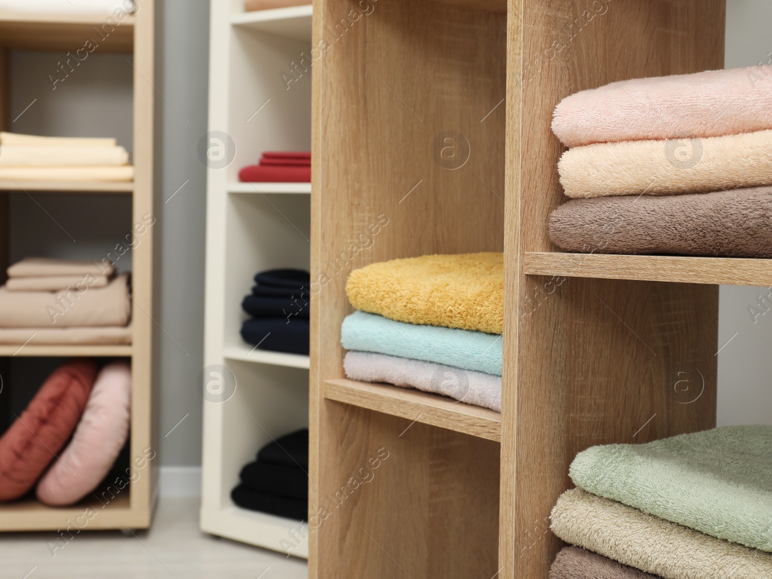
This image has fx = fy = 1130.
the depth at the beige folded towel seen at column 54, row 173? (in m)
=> 2.50
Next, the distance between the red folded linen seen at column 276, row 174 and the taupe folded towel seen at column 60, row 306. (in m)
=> 0.57
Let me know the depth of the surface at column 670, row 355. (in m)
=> 1.61
